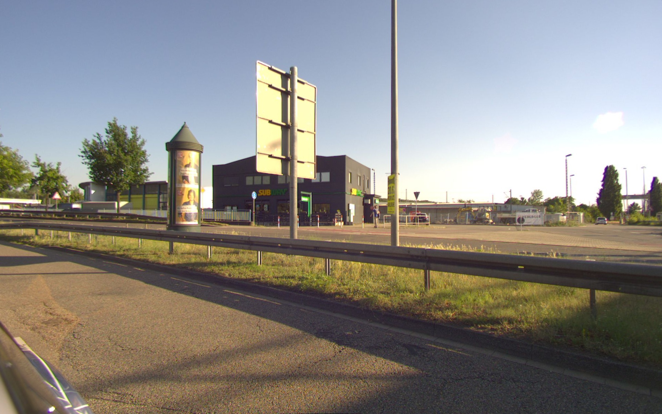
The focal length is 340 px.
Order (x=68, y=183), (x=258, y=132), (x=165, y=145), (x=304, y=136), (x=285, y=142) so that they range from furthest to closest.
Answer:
(x=68, y=183)
(x=165, y=145)
(x=304, y=136)
(x=285, y=142)
(x=258, y=132)

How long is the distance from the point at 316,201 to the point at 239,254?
91.6 feet

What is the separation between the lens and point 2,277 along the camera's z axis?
7.89 meters

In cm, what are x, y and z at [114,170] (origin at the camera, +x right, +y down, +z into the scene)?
(-2112, -343, 3445)

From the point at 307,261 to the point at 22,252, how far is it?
38.2ft

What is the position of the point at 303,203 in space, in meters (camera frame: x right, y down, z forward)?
(-2.51, -0.32, 38.78)

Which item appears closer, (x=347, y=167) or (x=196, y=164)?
(x=196, y=164)

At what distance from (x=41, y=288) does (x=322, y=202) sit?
3153 cm

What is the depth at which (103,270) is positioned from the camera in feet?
27.7

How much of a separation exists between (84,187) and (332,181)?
151 feet

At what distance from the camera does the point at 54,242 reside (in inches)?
580

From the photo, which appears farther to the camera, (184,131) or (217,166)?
(217,166)

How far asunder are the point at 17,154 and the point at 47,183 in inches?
546

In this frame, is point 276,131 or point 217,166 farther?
point 217,166

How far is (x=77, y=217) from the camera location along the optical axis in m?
37.9

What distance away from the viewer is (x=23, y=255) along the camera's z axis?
1187cm

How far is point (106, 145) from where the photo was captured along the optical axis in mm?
34377

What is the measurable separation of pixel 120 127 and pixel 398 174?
116ft

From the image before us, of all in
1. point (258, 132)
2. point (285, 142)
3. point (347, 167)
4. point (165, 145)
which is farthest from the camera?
point (347, 167)

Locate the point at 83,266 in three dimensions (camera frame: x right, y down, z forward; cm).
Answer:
(-653, 157, 925)

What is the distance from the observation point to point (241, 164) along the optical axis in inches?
1654

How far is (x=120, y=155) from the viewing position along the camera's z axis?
1305 inches

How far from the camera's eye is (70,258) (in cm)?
1097
